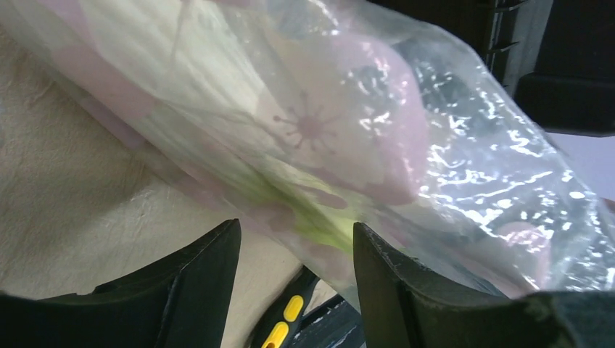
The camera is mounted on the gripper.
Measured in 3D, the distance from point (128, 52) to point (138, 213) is 8 cm.
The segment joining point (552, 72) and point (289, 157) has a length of 20 cm.
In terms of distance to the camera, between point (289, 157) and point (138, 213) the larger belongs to point (138, 213).
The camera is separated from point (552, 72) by 21 cm.
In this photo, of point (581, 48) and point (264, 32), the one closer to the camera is point (264, 32).
